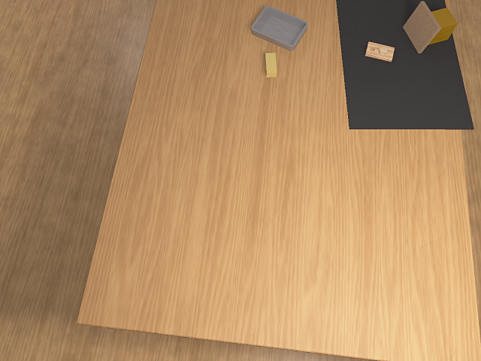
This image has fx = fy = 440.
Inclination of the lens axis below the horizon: 67 degrees
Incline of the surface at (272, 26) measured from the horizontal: 0 degrees
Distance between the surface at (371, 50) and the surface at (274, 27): 24 cm
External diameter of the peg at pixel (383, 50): 2 cm
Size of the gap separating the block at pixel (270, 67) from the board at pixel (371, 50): 22 cm
